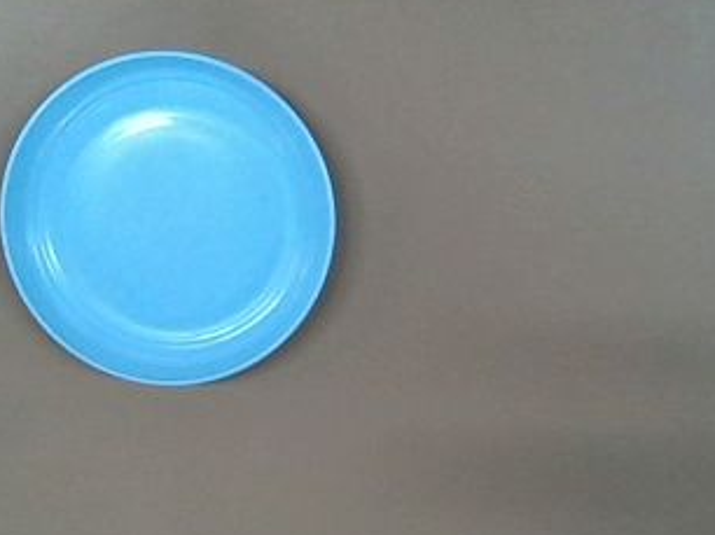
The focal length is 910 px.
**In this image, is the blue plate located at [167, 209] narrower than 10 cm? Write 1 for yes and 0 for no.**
0

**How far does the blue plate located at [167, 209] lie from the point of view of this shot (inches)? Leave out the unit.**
21.8

